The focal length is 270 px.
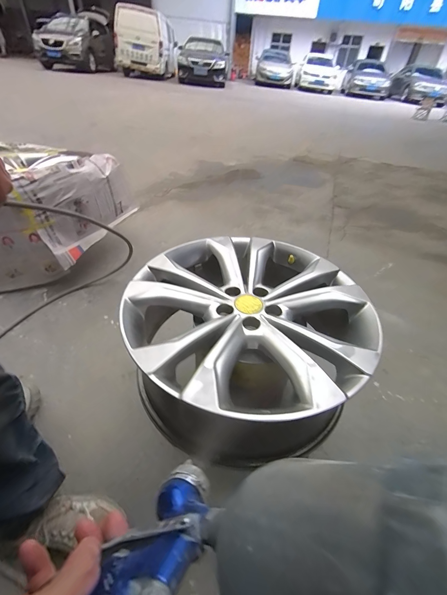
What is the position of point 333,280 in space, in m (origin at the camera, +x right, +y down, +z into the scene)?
(0.280, -0.043, 0.701)

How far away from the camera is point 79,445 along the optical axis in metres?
0.709

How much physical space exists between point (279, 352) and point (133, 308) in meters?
0.309

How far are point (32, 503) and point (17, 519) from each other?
0.120 ft

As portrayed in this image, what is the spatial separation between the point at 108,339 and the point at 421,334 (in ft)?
3.957

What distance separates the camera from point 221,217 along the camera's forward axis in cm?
181.4

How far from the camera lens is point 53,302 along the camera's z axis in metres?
1.097

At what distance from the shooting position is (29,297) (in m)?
1.095

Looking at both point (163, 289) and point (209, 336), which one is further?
point (163, 289)

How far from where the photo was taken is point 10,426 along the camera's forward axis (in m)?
0.451

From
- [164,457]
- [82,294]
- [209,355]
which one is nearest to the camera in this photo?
[209,355]

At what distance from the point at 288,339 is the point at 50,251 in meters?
1.008

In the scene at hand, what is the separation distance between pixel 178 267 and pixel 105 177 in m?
0.792

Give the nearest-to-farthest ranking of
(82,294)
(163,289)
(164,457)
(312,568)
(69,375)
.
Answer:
(312,568)
(163,289)
(164,457)
(69,375)
(82,294)

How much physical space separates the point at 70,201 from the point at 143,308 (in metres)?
0.751

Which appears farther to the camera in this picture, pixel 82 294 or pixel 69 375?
pixel 82 294

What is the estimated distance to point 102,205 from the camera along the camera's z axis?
3.886 ft

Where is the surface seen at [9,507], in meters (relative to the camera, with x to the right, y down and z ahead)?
(-0.373, 0.366, 0.477)

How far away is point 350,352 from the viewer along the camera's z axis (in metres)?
0.489

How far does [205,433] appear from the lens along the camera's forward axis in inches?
20.89

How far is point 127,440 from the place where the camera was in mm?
733

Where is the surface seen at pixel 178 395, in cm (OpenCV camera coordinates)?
(-6.8, 15.0, 41.6)
